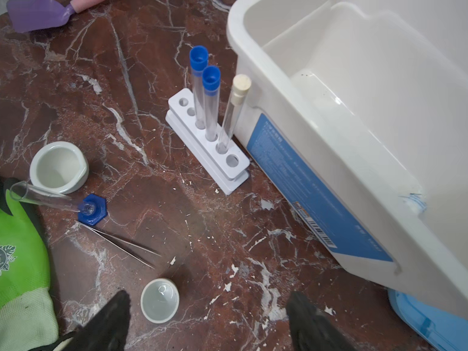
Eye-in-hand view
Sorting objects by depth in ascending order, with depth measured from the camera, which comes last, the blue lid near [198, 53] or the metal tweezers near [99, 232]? The metal tweezers.
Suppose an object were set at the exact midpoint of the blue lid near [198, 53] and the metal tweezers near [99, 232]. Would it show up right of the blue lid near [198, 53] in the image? No.
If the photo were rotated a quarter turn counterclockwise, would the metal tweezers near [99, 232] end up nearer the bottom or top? Bottom.
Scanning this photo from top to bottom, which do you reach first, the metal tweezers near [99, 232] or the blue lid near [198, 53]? The blue lid.
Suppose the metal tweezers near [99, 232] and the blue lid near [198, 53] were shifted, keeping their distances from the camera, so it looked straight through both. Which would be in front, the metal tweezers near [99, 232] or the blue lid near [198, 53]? The blue lid.
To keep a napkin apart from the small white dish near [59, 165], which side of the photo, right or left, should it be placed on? Right.
